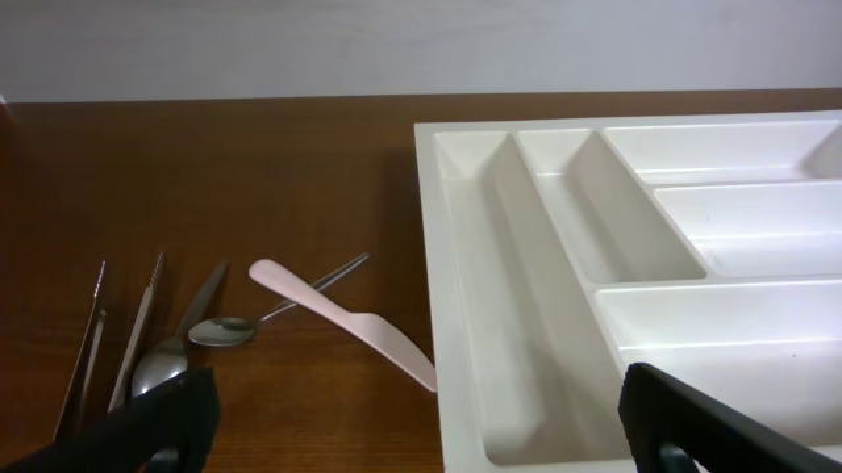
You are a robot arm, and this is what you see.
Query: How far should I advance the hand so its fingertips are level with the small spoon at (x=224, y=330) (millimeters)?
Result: 154
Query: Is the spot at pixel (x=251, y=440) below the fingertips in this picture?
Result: yes
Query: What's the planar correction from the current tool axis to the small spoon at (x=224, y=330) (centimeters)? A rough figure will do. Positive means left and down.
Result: (13, 11)
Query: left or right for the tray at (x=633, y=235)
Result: right
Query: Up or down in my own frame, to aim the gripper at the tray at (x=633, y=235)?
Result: down
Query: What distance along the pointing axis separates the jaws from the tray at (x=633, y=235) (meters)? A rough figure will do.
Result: 0.23
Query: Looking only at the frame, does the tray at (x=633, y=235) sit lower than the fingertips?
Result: no
